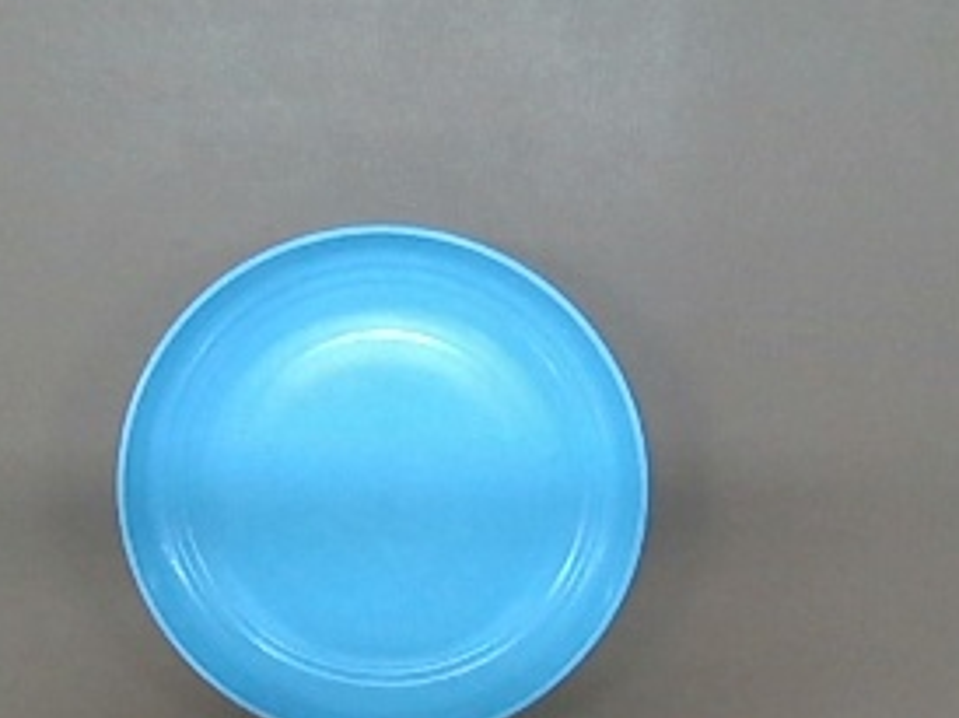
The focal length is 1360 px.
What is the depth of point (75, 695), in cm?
54.9
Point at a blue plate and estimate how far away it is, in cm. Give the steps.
Pixel: (386, 488)
Endpoints: (117, 488), (649, 488)
Apparent size = 649 - 117 = 532 px
Physical size ~ 20.0 cm
Distance from the camera = focal length * physical size / apparent size = 1360 * 20.0 / 532 = 51.1 cm
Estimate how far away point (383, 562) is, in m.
0.529
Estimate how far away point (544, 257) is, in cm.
51.4
